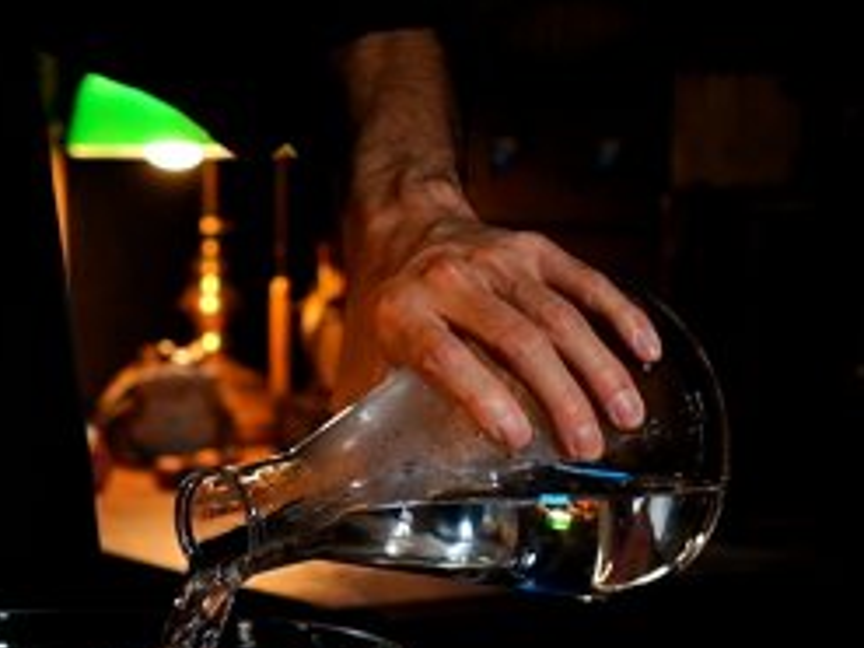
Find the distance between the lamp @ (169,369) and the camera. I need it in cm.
366
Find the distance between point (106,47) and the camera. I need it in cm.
201
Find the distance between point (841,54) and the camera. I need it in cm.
357
